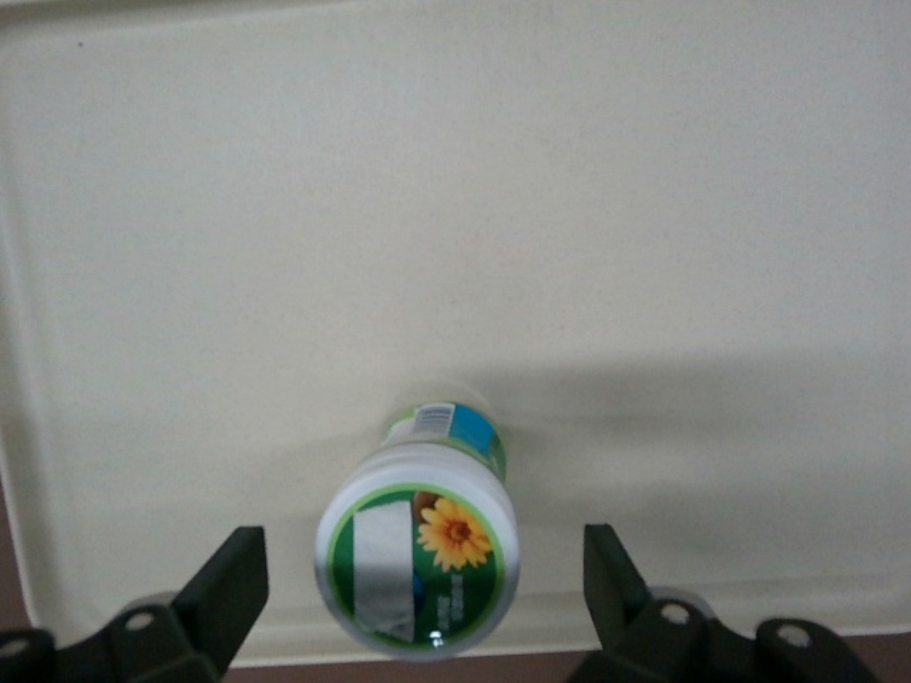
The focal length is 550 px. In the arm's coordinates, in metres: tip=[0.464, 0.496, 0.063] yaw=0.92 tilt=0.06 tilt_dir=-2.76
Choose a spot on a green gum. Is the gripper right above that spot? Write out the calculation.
Green gum: pixel (422, 571)
Where the gripper would land: (427, 530)
Gap right in the picture ~ 0.000 m
Gap up in the picture ~ -0.006 m
Picture right, in the arm's axes = (cos(yaw), sin(yaw)) = (cos(0.92), sin(0.92)) = (0.606, 0.796)
Picture up, in the arm's axes = (-sin(yaw), cos(yaw)) = (-0.796, 0.606)
Move = gap right * picture right + gap up * picture up = 0.000 * (0.606, 0.796) + (-0.006) * (-0.796, 0.606) = (0.005, -0.004) m
New position = tip + move = (0.464, 0.496) + (0.005, -0.004) = (0.469, 0.492) m
Length of the move = sqrt(0.005**2 + (-0.004)**2) = 0.006 m
Lined up (within 0.02 m)? 0.006 < 0.02, so yes
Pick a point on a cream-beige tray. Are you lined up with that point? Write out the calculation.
Cream-beige tray: pixel (427, 214)
Where the gripper would land: (427, 530)
Gap right in the picture ~ -0.006 m
Gap up in the picture ~ 0.097 m
Picture right, in the arm's axes = (cos(yaw), sin(yaw)) = (cos(0.92), sin(0.92)) = (0.606, 0.796)
Picture up, in the arm's axes = (-sin(yaw), cos(yaw)) = (-0.796, 0.606)
Move = gap right * picture right + gap up * picture up = -0.006 * (0.606, 0.796) + 0.097 * (-0.796, 0.606) = (-0.081, 0.054) m
New position = tip + move = (0.464, 0.496) + (-0.081, 0.054) = (0.383, 0.550) m
Length of the move = sqrt((-0.081)**2 + 0.054**2) = 0.097 m
Lined up (within 0.02 m)? 0.097 >= 0.02, so no
